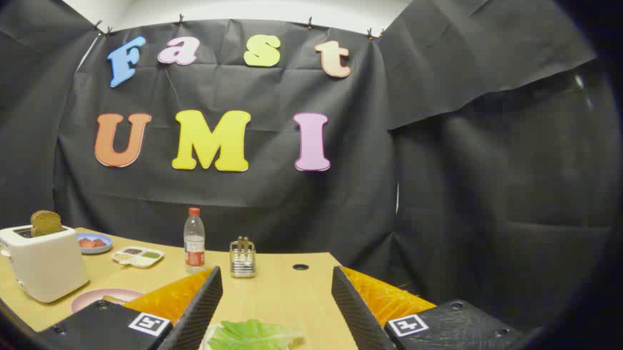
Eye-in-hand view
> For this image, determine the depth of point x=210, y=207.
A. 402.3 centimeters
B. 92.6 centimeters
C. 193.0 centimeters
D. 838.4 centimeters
B.
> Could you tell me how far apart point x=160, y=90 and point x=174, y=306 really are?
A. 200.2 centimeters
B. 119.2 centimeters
B.
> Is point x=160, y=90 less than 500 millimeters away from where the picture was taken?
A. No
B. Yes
A.
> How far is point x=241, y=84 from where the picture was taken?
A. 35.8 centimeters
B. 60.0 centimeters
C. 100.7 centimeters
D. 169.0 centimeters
C.
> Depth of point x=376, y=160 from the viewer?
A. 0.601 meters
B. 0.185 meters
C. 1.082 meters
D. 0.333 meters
C.
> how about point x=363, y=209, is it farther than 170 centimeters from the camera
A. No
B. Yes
A.
